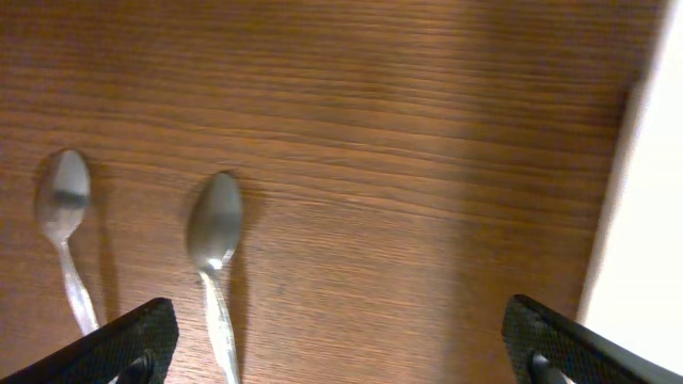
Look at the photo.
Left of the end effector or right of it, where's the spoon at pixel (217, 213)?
Left.
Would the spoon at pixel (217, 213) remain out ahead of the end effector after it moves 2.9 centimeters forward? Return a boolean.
True
